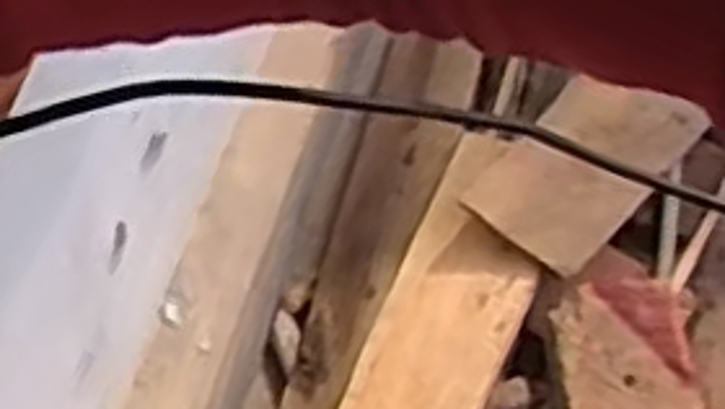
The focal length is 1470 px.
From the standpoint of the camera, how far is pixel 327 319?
138.3cm

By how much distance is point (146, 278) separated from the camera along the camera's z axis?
106.2 cm

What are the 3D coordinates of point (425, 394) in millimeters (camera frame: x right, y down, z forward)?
(55, 164, 1286)

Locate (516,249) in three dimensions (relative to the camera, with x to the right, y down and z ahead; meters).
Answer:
(0.140, 0.041, 1.347)

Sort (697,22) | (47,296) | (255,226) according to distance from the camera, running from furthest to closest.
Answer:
(255,226)
(47,296)
(697,22)

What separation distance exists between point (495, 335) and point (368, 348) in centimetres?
11.3

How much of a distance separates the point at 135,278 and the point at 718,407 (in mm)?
535

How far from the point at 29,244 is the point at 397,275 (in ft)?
1.65

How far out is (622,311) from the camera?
1.28m

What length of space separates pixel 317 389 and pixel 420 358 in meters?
0.10

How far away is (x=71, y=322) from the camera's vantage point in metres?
1.00

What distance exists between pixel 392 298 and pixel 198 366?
21.9 cm

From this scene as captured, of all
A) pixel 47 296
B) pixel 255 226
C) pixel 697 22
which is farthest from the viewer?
pixel 255 226

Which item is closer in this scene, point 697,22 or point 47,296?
point 697,22

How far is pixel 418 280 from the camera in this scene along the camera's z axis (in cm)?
135.3

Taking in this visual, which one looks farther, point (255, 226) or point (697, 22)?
point (255, 226)

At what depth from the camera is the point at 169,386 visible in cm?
119.2

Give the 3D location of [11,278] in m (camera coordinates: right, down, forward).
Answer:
(-0.218, 0.046, 0.910)

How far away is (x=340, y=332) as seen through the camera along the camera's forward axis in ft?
4.46

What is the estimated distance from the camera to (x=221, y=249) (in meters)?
1.25

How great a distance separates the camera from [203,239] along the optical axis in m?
1.25

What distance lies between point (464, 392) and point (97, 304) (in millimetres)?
387
